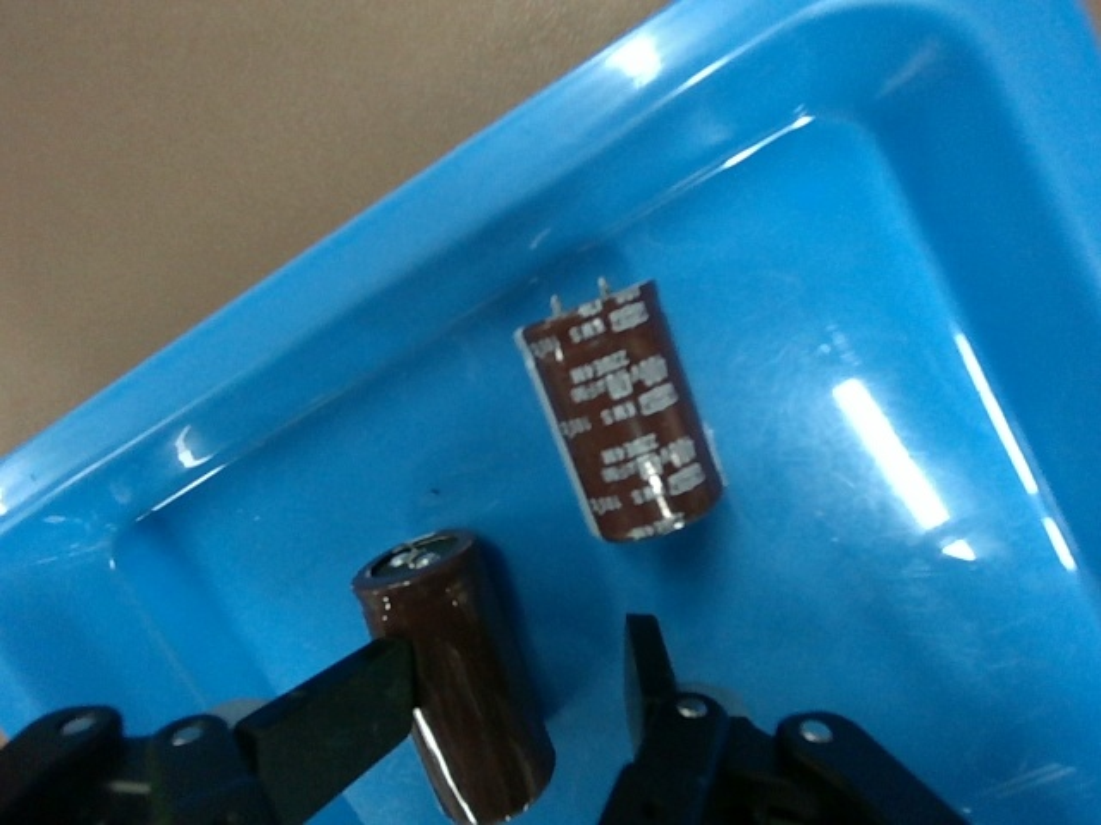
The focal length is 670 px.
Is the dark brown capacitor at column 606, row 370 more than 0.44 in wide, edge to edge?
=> Yes
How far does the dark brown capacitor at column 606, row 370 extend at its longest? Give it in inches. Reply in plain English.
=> Estimated 1.8 in.
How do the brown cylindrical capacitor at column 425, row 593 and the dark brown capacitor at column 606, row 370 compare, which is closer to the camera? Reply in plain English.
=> It looks like the dark brown capacitor is nearer.
